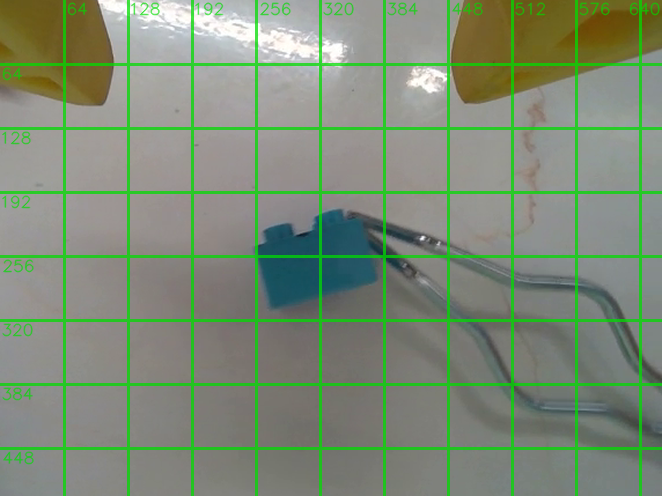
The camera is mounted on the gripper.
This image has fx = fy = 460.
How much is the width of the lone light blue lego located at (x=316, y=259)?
1.9 centimetres

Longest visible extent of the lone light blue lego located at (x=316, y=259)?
3.1 centimetres

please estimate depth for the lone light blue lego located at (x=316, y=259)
12.8 centimetres

